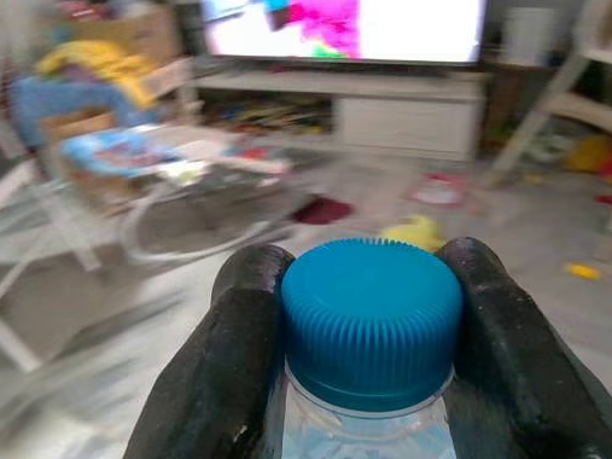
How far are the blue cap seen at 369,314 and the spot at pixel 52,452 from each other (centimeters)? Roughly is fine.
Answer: 114 centimeters
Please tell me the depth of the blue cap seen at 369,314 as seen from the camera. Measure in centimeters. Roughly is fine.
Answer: 7 centimeters
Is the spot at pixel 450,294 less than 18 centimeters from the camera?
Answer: yes
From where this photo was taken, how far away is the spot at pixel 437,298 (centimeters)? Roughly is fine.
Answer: 7 centimeters
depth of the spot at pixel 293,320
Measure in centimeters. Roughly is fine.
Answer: 7 centimeters
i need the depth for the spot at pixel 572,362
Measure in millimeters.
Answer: 62 millimeters
